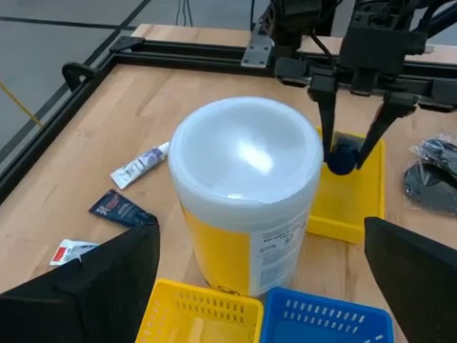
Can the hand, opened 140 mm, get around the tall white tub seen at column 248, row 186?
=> Yes
